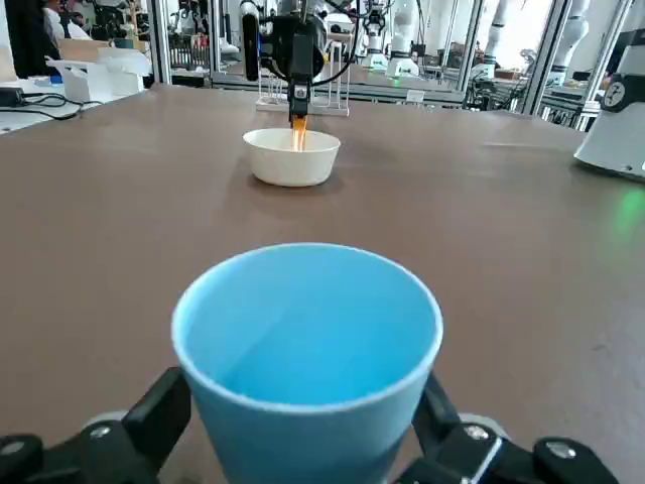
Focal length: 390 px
Query: Please tell me the depth of the blue cup at (x=307, y=374) as seen from the camera. (in cm) Leave out the unit.
Result: 15.6
Query: Tell me if the surface at (x=345, y=160) is beyond 40 cm from the camera. Write 1 for yes and 0 for no.
Result: 1
Query: Range to the surface at (x=433, y=153)? (in cm) Leave out the unit.
Result: 67.1
Query: For this photo, is the surface at (x=305, y=373) or the surface at (x=168, y=224) closer to the camera?
Result: surface at (x=305, y=373)
